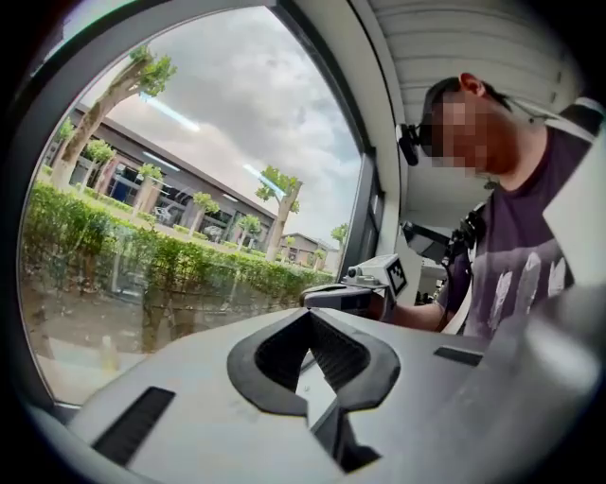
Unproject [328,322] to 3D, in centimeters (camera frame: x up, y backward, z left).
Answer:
(-4.9, -7.8, -1.4)

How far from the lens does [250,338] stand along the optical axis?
61 millimetres

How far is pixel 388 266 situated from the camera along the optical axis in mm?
229

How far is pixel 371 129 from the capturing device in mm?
1224

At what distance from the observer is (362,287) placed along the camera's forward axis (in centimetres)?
21.9

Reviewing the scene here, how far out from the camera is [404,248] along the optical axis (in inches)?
76.96

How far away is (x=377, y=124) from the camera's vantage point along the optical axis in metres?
1.157

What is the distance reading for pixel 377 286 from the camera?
0.712ft

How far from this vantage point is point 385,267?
22.6cm

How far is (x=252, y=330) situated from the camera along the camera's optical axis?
0.225 ft

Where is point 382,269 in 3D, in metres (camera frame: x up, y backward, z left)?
(-0.050, -0.224, -0.130)
